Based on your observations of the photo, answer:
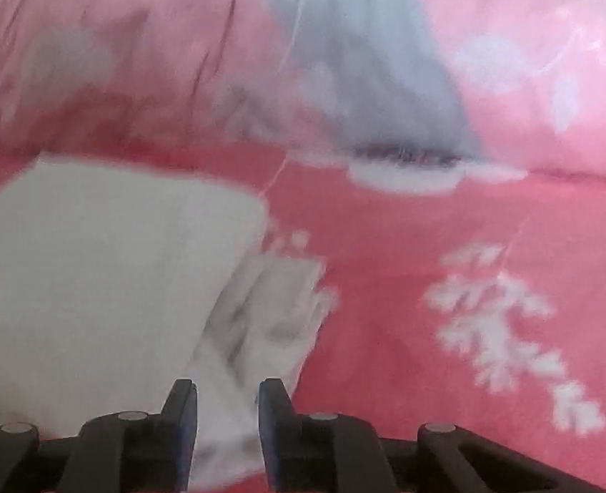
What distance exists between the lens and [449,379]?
0.235 meters

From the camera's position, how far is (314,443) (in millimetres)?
98

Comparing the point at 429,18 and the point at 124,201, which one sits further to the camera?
the point at 429,18

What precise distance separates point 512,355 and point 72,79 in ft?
1.575

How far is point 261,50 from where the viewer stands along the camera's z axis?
0.467 m

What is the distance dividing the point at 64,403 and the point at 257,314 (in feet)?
0.305

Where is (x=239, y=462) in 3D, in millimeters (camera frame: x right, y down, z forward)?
(-22, 81, 188)

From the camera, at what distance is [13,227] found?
0.247 m

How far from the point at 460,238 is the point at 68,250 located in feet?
0.818

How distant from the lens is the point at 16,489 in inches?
2.60

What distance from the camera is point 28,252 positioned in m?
0.235

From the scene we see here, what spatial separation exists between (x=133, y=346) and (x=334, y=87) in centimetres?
33.3

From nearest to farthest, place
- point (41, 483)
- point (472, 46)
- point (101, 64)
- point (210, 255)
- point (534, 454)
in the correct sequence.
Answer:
1. point (41, 483)
2. point (534, 454)
3. point (210, 255)
4. point (472, 46)
5. point (101, 64)

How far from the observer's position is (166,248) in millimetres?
232

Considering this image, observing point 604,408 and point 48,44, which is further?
point 48,44

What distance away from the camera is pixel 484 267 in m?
0.318

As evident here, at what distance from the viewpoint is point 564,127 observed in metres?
0.413

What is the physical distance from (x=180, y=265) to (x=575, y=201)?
35.5cm

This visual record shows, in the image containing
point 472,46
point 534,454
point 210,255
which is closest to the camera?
point 534,454

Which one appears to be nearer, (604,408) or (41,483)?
(41,483)

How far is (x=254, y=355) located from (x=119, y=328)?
56 mm

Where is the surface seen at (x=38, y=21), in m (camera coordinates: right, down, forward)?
(-0.259, -0.233, 0.460)

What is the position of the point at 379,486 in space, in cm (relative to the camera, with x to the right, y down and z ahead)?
(1.2, 3.4, 7.2)
